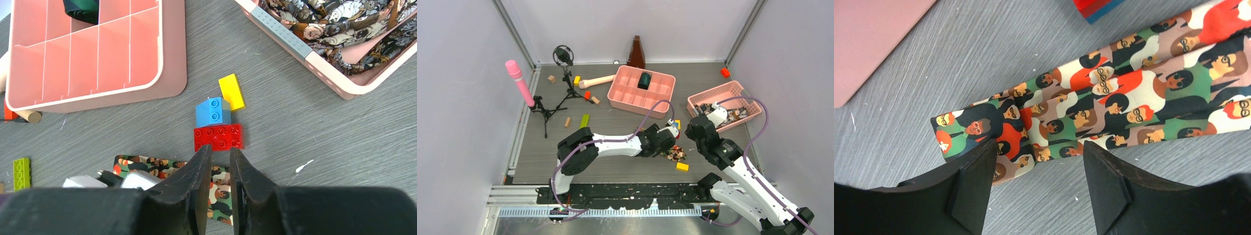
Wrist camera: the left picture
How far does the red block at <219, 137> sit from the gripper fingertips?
13.9 cm
